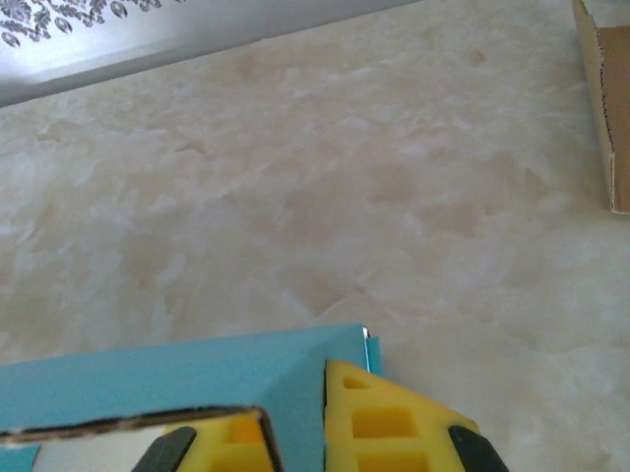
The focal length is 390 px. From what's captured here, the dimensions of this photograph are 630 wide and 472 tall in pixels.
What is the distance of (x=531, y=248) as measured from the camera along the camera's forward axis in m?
0.21

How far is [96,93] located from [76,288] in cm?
21.1

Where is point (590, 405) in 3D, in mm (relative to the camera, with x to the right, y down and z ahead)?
(123, 74, 172)

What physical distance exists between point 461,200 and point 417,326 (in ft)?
0.27

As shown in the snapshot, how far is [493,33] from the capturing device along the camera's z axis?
0.951 feet

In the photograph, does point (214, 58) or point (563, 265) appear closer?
point (563, 265)

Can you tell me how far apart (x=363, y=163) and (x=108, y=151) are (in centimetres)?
22.1

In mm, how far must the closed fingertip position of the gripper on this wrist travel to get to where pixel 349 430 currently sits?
29

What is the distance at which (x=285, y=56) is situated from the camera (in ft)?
1.09

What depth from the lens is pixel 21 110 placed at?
0.39m

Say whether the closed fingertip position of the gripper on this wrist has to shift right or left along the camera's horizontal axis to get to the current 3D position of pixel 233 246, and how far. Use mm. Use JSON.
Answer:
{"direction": "left", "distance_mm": 54}

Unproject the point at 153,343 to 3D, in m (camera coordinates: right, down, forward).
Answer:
(-0.099, 0.063, 0.236)

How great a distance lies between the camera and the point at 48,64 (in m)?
0.40

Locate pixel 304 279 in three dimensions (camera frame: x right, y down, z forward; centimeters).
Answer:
(-0.6, 2.4, 23.2)

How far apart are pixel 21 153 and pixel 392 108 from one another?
338 millimetres

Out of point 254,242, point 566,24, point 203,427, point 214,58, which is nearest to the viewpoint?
point 203,427

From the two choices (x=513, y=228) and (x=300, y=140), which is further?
(x=300, y=140)

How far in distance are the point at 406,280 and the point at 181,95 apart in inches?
10.15

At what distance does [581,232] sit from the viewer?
0.21m

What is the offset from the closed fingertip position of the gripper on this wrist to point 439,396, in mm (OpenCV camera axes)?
(60, 41, 94)

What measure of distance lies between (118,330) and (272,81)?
224mm

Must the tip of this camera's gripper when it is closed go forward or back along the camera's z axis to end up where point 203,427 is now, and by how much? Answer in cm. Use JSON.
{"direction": "back", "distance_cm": 2.9}

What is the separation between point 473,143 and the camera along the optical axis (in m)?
0.25

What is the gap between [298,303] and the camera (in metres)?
0.23

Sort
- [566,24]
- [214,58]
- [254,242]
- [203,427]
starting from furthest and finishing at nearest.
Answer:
[214,58] > [566,24] > [254,242] > [203,427]

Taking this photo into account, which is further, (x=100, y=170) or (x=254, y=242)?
(x=100, y=170)

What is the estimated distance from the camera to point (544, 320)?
192mm
